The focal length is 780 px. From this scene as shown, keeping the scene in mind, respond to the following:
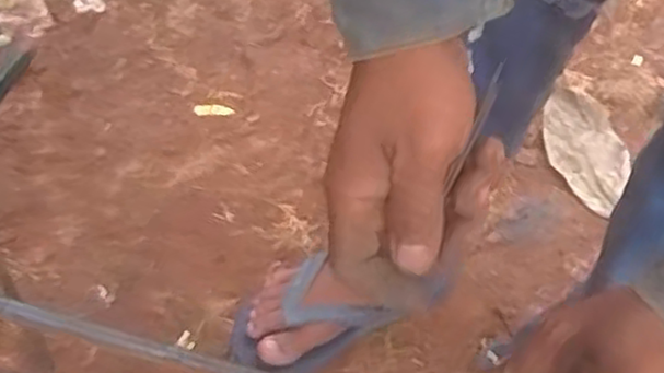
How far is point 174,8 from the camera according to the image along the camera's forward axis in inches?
42.11

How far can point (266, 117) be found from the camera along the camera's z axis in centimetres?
96.2

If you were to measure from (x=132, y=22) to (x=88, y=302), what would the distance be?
438 mm

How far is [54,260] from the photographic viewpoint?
812 millimetres

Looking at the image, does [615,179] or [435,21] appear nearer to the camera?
[435,21]

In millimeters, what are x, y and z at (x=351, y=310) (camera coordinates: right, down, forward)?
(19, 116, 745)

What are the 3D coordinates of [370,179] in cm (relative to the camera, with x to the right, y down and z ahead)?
(1.5, -0.3, 31.0)

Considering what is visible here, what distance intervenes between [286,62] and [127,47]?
8.20 inches

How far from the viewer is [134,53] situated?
39.83 inches

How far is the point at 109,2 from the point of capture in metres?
1.09

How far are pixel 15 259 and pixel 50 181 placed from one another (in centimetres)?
11.2

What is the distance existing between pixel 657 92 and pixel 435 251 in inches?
31.75

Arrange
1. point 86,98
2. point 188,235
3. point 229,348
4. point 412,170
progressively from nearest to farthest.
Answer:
point 412,170 → point 229,348 → point 188,235 → point 86,98

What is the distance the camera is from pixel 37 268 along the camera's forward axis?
2.632ft

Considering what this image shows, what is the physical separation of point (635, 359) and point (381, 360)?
19.81 inches

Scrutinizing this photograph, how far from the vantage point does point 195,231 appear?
0.85 metres

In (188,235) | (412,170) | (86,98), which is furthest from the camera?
(86,98)

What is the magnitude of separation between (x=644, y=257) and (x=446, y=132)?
318 mm

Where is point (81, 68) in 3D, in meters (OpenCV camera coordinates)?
(-0.319, -0.151, 0.992)

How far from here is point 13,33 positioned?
1031mm

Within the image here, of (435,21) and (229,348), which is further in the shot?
(229,348)

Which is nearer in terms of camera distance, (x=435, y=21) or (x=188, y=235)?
(x=435, y=21)

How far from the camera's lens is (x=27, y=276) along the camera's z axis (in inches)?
31.31
